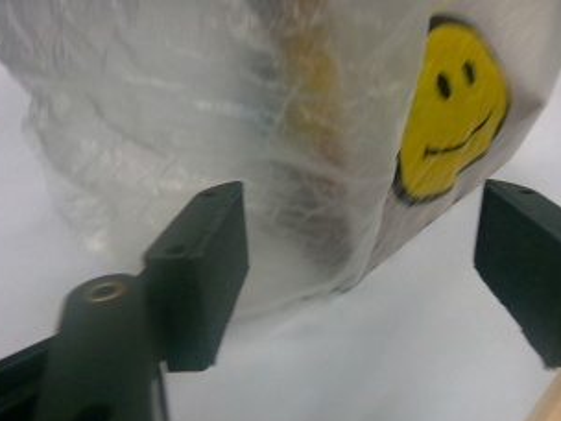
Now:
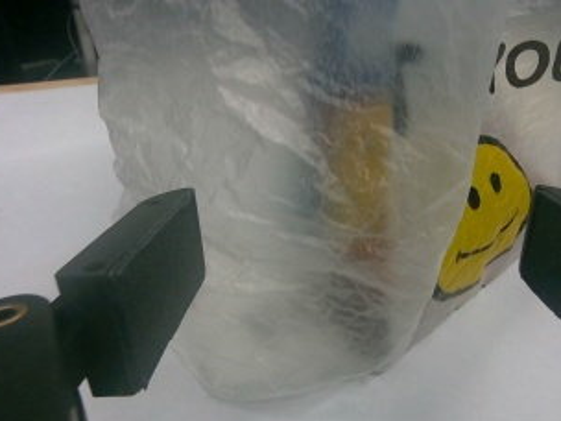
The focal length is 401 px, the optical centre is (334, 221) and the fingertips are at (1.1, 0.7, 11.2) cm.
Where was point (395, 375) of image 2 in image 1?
[362, 293]
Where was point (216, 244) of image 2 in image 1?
[131, 134]
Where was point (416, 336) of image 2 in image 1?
[381, 246]
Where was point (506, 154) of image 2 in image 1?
[483, 42]
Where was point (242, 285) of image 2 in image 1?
[167, 183]
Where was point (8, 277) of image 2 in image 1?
out of view
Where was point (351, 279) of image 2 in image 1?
[296, 168]
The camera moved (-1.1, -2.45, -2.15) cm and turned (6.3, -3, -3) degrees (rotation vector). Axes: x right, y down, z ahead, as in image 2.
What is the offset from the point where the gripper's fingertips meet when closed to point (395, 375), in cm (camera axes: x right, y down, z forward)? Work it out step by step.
Match in image 1: (362, 293)
Lens distortion: small
Corrected for the turn = (362, 293) rotated by (-6.3, 3, 3) degrees = (379, 342)
Parallax in y = 342 - 375 = -33 px
Pixels from centre = 342 - 221 = 121 px
Depth = (focal length · move down - pixels from centre · move ahead) / parallax = (401 · (-2.45) - 121 · (-2.15)) / (-33) = (-982.45 - (-260.15)) / (-33) = -722.3 / (-33) = 21.9 cm
Right of the camera = (x - centre x) · depth / focal length = (395 - 334) · 21.9 / 401 = 3.3 cm
Down from the camera = (y - centre y) · depth / focal length = (375 - 221) · 21.9 / 401 = 8.4 cm
Offset = (right, down, depth) - fingertips = (3.3, 8.4, 21.9) - (1.1, 0.7, 11.2) = (2.2, 7.7, 10.7) cm
Between the fingers? no
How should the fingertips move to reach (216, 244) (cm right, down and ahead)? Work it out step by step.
Match in image 1: (131, 134)
Lens distortion: small
Corrected for the turn = (131, 134) rotated by (-6.3, 3, 3) degrees = (164, 171)
Parallax in y = 171 - 244 = -73 px
Pixels from centre = 171 - 221 = -50 px
Depth = (focal length · move down - pixels from centre · move ahead) / parallax = (401 · (-2.45) - (-50) · (-2.15)) / (-73) = (-982.45 - 107.5) / (-73) = -1089.95 / (-73) = 14.9 cm
Right of the camera = (x - centre x) · depth / focal length = (216 - 334) · 14.9 / 401 = -4.4 cm
Down from the camera = (y - centre y) · depth / focal length = (244 - 221) · 14.9 / 401 = 0.9 cm
Offset = (right, down, depth) - fingertips = (-4.4, 0.9, 14.9) - (1.1, 0.7, 11.2) = (-5.5, 0.2, 3.7) cm
Between the fingers? no
